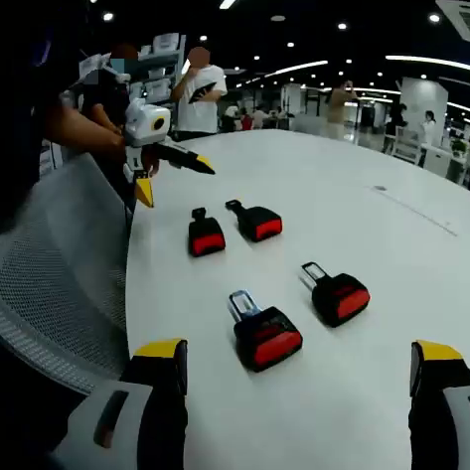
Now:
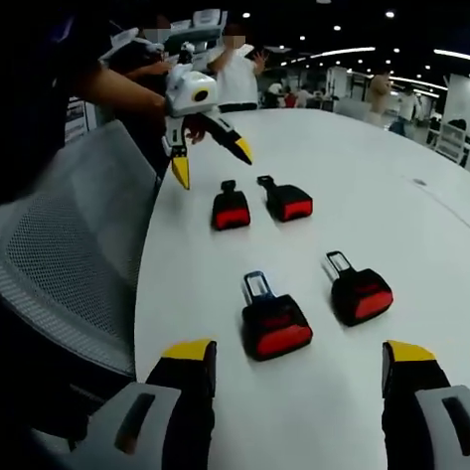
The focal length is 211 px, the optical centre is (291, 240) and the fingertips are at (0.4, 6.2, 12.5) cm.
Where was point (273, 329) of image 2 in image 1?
[265, 339]
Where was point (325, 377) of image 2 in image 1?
[321, 376]
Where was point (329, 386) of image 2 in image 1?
[327, 384]
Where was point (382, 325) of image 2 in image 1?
[363, 322]
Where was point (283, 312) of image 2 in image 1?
[272, 323]
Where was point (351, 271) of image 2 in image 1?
[327, 278]
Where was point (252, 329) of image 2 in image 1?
[246, 343]
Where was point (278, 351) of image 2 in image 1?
[274, 359]
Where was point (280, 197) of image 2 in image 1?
[250, 219]
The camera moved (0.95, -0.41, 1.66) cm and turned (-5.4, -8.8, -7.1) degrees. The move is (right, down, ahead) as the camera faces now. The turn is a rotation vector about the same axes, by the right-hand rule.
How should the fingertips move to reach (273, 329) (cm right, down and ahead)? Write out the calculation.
In image 1: (265, 339)
Lens distortion: too large to triangulate
Estimated depth ≈ 15.6 cm
Right of the camera ≈ -1.4 cm
Down from the camera ≈ 7.0 cm
From the fingertips = (right, down, depth) - fingertips = (-1.4, 7.0, 15.6) - (0.4, 6.2, 12.5) = (-1.8, 0.8, 3.1) cm
If I closed now, would that point be between the fingertips? no
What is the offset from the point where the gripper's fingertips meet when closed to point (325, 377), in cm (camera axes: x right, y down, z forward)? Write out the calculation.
In image 1: (321, 376)
Lens distortion: significant, but it mostly cancels in the depth
With the camera's turn undone = (321, 376) rotated by (5.4, 8.8, 7.1) degrees = (337, 357)
Parallax in y = 357 - 377 = -20 px
Pixels from centre = 357 - 240 = 117 px
Depth = (focal length × move down - pixels from centre × move ahead) / parallax = (211 × (-0.41) - 117 × 1.66) / (-20) = (-86.51 - 194.22) / (-20) = -280.73 / (-20) = 14.0 cm
Right of the camera ≈ 2.7 cm
Down from the camera ≈ 10.8 cm
From the fingertips = (right, down, depth) - fingertips = (2.7, 10.8, 14.0) - (0.4, 6.2, 12.5) = (2.3, 4.6, 1.5) cm
If I closed now, would that point be between the fingertips? no
